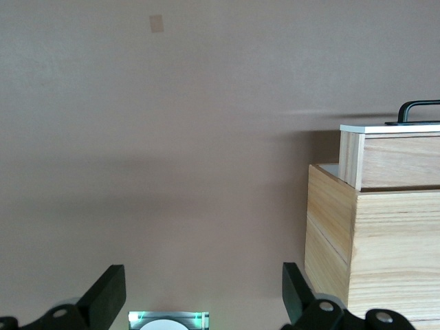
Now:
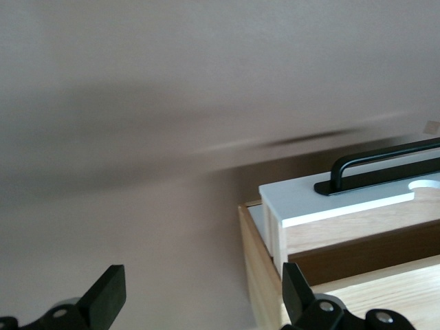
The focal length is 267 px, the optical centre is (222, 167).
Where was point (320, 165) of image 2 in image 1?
hidden
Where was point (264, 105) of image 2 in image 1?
[341, 84]
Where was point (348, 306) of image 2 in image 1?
[410, 215]
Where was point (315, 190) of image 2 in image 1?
[386, 124]
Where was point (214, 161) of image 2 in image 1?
[296, 124]
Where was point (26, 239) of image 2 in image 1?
[145, 163]
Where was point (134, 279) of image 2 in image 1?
[212, 218]
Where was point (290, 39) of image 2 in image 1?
[366, 37]
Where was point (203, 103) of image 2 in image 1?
[295, 76]
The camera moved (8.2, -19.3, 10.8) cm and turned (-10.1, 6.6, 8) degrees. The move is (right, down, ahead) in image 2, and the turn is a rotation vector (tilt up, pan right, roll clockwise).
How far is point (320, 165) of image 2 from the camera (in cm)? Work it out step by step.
Match in image 1: hidden, so can't triangulate
Depth ~ 46.7 cm
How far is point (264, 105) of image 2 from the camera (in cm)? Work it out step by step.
Match in image 1: (341, 84)
Lens distortion: small
Without the rotation = (341, 84) rotated by (10.1, -6.6, -8) degrees = (297, 19)
Parallax in y = 19 - 105 = -86 px
Pixels from centre = 19 - 167 = -148 px
Depth = (focal length * move down - pixels from centre * move ahead) / parallax = (267 * (-19.3) - (-148) * 10.8) / (-86) = (-5153.1 - (-1598.4)) / (-86) = -3554.7 / (-86) = 41.3 cm
